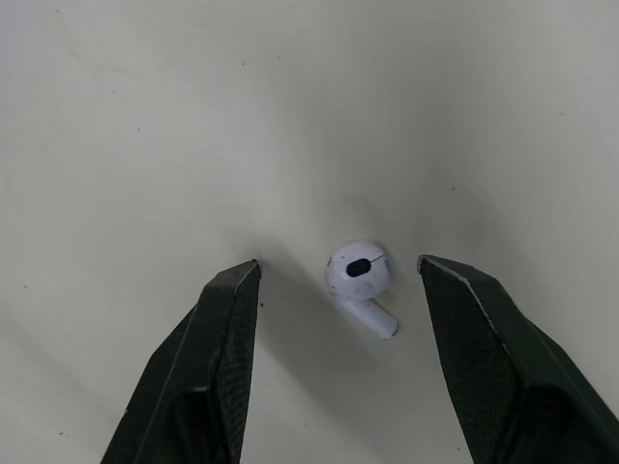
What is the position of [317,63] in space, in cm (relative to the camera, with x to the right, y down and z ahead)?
(0.2, -4.1, 9.0)

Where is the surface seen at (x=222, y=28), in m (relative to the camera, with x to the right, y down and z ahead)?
(-0.021, -0.048, 0.087)

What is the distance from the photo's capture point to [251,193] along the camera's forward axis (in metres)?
0.10

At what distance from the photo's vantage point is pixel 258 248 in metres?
0.10

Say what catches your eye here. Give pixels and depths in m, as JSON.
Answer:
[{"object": "earbud", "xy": [361, 275], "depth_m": 0.099}]

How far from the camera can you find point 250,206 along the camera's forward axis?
9.9cm

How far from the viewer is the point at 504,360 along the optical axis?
0.205 feet

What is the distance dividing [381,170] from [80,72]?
0.252 ft

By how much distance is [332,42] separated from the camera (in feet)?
0.29

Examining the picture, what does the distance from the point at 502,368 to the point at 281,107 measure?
73 millimetres

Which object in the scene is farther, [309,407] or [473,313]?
[309,407]

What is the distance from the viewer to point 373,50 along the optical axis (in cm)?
8.9

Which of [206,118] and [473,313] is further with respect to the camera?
[206,118]

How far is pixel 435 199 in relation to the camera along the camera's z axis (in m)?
0.10

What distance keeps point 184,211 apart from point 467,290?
7.1 centimetres

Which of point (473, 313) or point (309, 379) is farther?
point (309, 379)

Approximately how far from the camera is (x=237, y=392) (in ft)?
0.24
